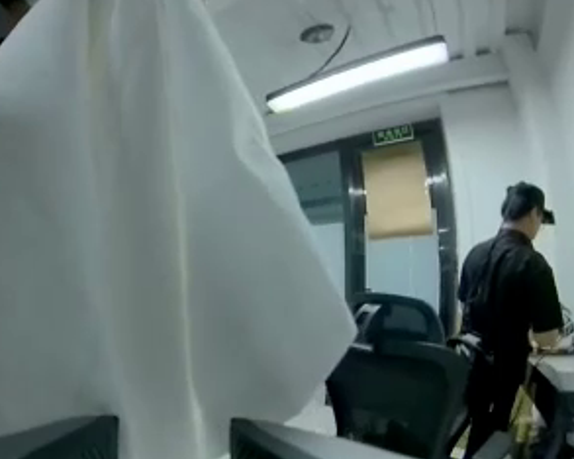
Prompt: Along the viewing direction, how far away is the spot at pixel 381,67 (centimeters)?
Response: 181.3

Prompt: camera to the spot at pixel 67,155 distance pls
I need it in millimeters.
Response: 84

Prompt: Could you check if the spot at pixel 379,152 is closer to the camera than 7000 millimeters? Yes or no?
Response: Yes.

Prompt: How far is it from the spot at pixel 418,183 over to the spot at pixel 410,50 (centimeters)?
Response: 134.4

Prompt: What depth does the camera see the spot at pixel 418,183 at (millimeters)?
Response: 2797

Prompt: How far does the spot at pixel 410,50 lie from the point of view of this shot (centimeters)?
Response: 167.5

